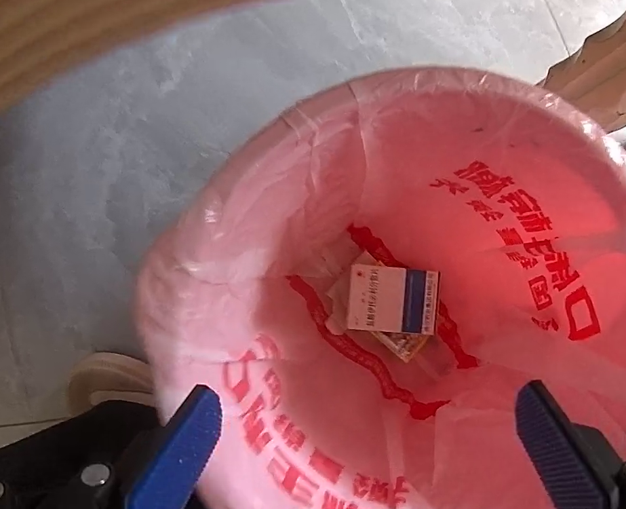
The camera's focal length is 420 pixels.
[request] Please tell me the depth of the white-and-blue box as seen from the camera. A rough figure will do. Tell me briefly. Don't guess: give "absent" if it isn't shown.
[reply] About 15 in.
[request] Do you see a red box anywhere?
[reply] No.
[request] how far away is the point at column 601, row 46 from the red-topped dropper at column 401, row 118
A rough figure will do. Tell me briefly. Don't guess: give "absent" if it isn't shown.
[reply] absent
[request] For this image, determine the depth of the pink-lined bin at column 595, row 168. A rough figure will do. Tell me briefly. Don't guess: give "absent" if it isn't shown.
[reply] Looks like 7 in.
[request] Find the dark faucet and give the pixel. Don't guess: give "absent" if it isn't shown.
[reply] absent
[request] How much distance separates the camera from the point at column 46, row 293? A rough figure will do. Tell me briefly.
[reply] Depth: 17 in.
